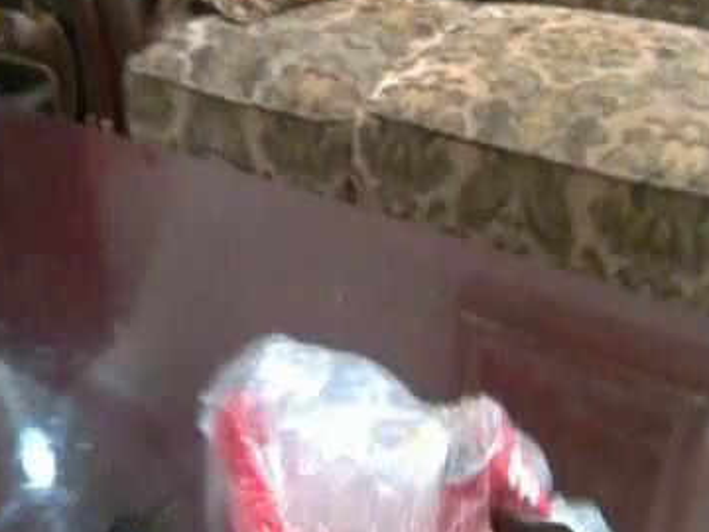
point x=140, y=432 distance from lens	17 inches
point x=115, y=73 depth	53 inches
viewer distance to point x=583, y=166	35 inches
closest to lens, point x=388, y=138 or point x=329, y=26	point x=388, y=138
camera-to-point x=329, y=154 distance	43 inches
